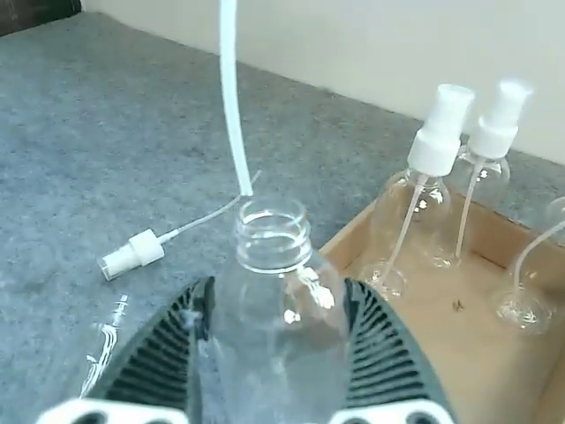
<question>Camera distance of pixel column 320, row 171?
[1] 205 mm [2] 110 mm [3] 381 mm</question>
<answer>3</answer>
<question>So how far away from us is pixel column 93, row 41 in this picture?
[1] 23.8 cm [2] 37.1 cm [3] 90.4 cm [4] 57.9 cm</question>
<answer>4</answer>
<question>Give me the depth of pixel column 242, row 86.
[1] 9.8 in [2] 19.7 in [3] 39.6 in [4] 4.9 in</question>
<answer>2</answer>
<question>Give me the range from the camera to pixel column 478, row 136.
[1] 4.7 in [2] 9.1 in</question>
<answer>2</answer>
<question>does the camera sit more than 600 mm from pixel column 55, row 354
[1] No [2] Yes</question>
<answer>1</answer>
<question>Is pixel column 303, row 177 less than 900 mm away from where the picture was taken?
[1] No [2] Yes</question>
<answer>2</answer>
